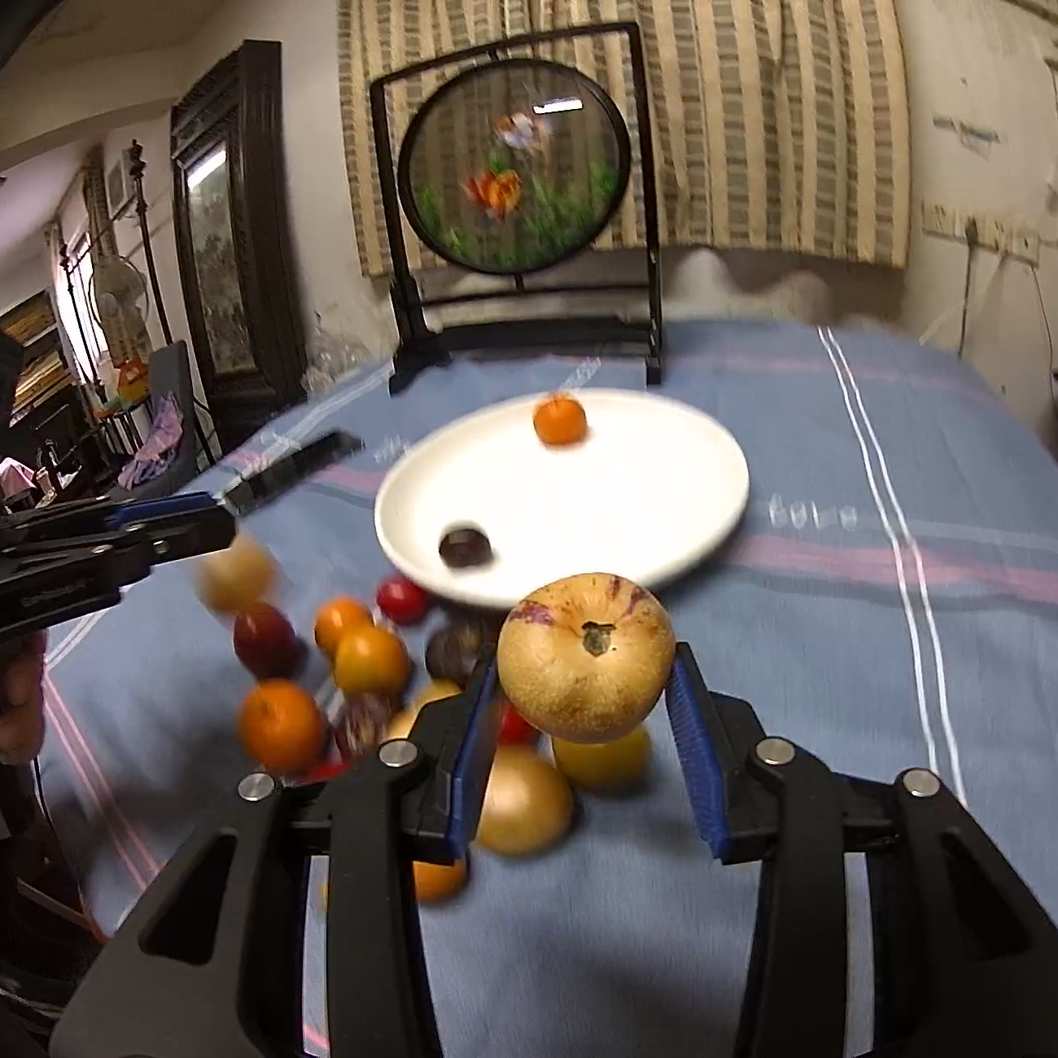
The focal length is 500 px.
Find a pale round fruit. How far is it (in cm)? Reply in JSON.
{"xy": [584, 652], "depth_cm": 10.2}
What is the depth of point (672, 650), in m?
0.109
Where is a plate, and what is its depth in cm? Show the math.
Pixel: (638, 501)
Edge pixels: (375, 521), (747, 470)
Span in the image = √((747 - 375)² + (521 - 470)²) = 375 px
Real span ≈ 24.8 cm
Depth = focal length × real span / span in the image = 500 × 24.8 / 375 = 33.1 cm
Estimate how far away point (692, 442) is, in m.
0.373
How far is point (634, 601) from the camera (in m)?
0.112
